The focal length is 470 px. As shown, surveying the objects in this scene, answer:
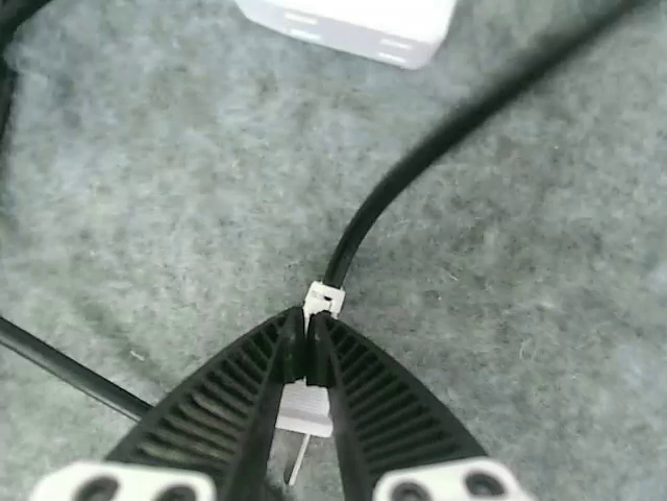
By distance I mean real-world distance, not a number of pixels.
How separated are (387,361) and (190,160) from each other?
7.1 centimetres

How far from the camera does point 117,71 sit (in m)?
0.119

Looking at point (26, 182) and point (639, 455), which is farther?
point (639, 455)

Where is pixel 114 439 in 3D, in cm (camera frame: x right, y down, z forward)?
(-6.3, 5.2, 13.0)

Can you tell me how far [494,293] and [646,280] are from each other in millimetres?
45

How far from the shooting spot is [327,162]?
0.125 m

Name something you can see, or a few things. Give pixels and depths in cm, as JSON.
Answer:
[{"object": "white two-prong plug", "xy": [305, 405], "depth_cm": 12.4}]

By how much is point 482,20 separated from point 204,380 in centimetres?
11.1

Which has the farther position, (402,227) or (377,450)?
(402,227)

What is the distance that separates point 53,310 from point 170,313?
3.0cm

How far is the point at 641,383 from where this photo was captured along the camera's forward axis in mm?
141

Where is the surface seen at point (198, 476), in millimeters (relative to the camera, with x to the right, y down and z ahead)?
(-23, 35, 74)

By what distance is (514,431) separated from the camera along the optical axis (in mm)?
140

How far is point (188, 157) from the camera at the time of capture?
0.122 m

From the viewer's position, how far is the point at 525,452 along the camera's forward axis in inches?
5.54

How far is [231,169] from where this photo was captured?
12.4 centimetres

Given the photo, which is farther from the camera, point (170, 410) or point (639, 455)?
point (639, 455)

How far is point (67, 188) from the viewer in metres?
0.121
